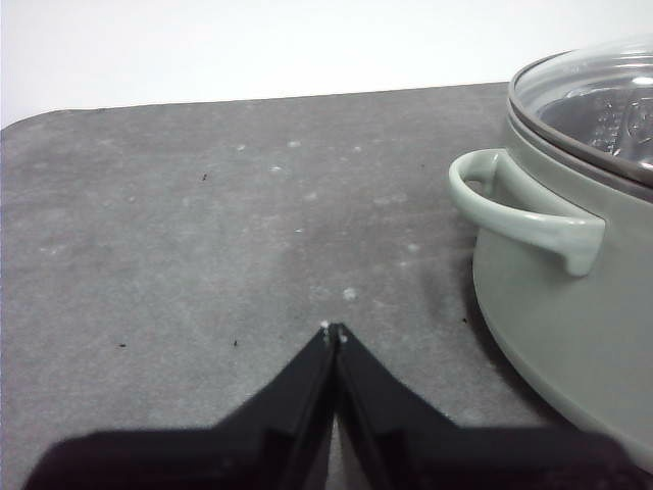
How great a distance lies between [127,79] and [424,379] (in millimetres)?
670

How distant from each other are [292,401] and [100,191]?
480mm

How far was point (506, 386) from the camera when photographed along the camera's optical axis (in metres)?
0.26

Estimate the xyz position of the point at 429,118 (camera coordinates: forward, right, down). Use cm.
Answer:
(61.9, 12.6, -16.9)

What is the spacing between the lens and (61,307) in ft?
1.11

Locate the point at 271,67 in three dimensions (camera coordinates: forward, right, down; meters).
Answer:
(0.717, -0.096, -0.275)

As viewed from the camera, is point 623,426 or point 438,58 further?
point 438,58

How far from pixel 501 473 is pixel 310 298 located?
0.924ft

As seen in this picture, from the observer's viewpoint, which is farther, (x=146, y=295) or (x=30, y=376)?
(x=146, y=295)

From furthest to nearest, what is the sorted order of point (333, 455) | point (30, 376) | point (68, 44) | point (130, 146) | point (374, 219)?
point (68, 44) > point (130, 146) > point (374, 219) > point (30, 376) > point (333, 455)

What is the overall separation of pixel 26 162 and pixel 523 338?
1.982 ft

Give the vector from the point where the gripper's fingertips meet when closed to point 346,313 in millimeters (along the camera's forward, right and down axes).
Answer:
(183, 8, 20)

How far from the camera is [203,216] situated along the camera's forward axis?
0.44 metres

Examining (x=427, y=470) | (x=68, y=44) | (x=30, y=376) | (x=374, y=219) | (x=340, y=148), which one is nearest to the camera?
(x=427, y=470)

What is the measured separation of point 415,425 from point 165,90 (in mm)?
757

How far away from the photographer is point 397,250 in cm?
37.3

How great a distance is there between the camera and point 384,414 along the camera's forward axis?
3.23 inches

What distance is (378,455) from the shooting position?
0.235 ft

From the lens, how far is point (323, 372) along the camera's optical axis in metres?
0.10

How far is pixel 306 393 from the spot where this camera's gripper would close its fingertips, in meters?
0.04

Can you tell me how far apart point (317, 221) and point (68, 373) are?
0.22 meters

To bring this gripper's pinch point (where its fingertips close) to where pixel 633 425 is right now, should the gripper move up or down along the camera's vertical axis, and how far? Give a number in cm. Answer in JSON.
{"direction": "down", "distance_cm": 4.3}

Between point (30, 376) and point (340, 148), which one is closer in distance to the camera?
point (30, 376)

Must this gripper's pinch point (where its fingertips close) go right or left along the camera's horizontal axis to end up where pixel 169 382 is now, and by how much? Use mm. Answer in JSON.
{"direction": "left", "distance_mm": 97}

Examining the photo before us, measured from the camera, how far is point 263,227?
0.41 meters

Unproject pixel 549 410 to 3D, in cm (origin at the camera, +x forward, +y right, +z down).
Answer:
(24.5, 11.3, 8.7)

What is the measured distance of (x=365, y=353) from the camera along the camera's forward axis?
0.11 meters
